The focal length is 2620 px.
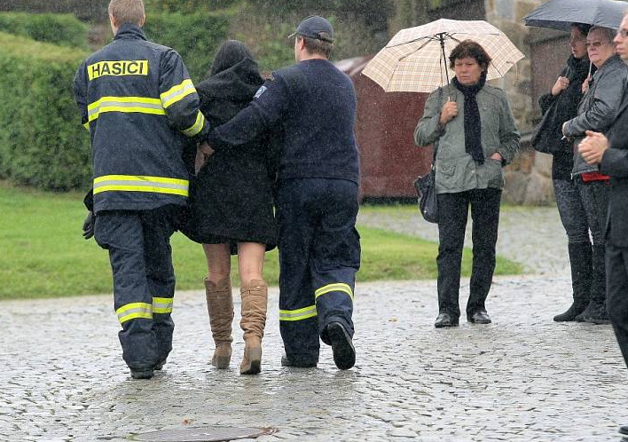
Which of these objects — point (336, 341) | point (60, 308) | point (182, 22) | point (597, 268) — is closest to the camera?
point (336, 341)

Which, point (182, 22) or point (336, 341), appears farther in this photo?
point (182, 22)

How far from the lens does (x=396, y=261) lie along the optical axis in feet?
87.4

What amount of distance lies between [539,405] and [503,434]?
1.24 metres

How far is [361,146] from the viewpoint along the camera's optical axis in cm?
3919

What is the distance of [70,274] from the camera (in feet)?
84.1

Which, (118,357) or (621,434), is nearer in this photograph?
(621,434)

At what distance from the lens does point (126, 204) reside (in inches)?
562

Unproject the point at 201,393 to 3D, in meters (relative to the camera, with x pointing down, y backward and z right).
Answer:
(0.88, -13.42, -0.58)

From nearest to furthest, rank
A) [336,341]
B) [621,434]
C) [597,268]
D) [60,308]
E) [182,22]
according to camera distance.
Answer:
[621,434], [336,341], [597,268], [60,308], [182,22]

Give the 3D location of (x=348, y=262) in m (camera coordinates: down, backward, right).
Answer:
(0.24, -14.91, 0.19)

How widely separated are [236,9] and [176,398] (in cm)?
3665

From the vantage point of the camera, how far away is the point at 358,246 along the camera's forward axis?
49.8ft

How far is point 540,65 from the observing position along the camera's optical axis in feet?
126

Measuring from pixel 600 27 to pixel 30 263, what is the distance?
10768mm

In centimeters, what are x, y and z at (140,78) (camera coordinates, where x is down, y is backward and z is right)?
(-78, -1439, -95)

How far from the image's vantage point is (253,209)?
1469 centimetres

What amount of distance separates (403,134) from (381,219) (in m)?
3.89

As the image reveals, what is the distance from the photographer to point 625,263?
10.7 m

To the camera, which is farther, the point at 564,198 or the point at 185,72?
the point at 564,198

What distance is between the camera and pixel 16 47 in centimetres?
4168

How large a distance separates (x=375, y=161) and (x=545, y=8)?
2156cm

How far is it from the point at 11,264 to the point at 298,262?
38.7 feet
